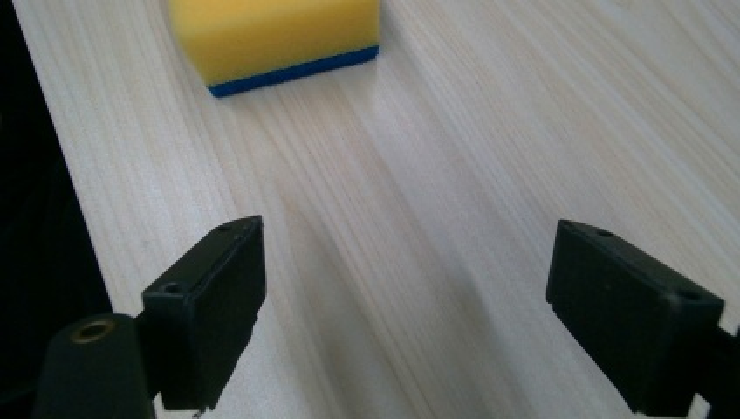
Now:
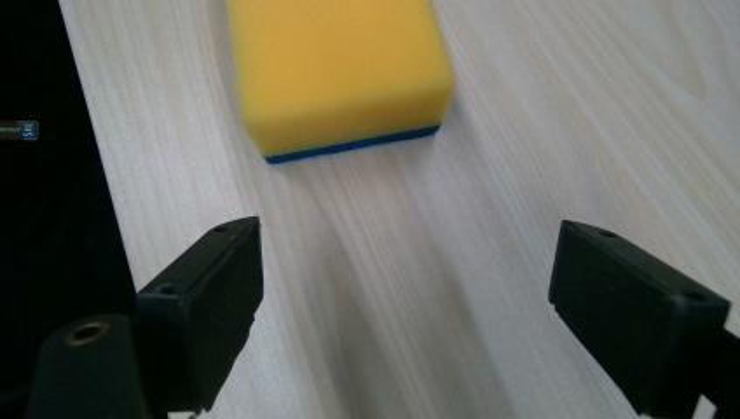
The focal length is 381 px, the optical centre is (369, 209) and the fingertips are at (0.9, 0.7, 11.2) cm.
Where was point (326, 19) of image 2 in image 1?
out of view
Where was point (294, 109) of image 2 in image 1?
[225, 21]
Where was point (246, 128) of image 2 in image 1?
[182, 47]
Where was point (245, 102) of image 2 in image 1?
[175, 9]
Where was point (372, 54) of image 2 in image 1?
out of view
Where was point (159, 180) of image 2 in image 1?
[109, 128]
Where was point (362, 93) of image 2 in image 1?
[290, 4]
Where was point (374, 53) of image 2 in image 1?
out of view
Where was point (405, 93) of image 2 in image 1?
[333, 3]
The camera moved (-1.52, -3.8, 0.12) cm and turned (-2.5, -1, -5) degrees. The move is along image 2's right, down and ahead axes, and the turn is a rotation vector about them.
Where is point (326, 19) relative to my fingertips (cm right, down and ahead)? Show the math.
Match in image 1: out of view, so can't triangulate
Depth by eye ≈ 12.6 cm
Right of the camera = (x - centre x) · depth / focal length = (326 - 369) · 12.6 / 381 = -1.4 cm
Down from the camera = (y - centre y) · depth / focal length = (19 - 209) · 12.6 / 381 = -6.3 cm
From the fingertips = (right, down, depth) - fingertips = (-1.4, -6.3, 12.6) - (0.9, 0.7, 11.2) = (-2.3, -7.0, 1.4) cm
Between the fingers? no
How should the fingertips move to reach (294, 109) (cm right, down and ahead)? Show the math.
Match in image 1: (225, 21)
Lens distortion: small
Corrected for the turn = (225, 21) rotated by (2.5, 1, 5) degrees = (247, -11)
Parallax in y = -11 - 109 = -120 px
Pixels from centre = -11 - 209 = -220 px
Depth = (focal length · move down - pixels from centre · move ahead) / parallax = (381 · (-3.8) - (-220) · 0.12) / (-120) = (-1447.8 - (-26.4)) / (-120) = -1421.4 / (-120) = 11.8 cm
Right of the camera = (x - centre x) · depth / focal length = (294 - 369) · 11.8 / 381 = -2.3 cm
Down from the camera = (y - centre y) · depth / focal length = (109 - 209) · 11.8 / 381 = -3.1 cm
From the fingertips = (right, down, depth) - fingertips = (-2.3, -3.1, 11.8) - (0.9, 0.7, 11.2) = (-3.2, -3.8, 0.6) cm
Between the fingers? no
